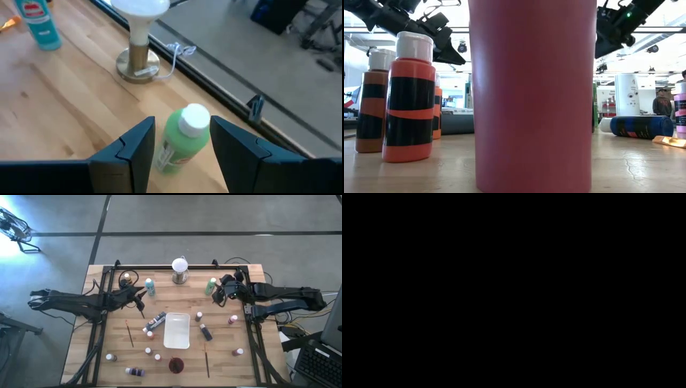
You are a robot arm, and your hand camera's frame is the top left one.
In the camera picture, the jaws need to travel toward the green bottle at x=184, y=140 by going down.
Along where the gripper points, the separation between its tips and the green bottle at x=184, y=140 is five centimetres.
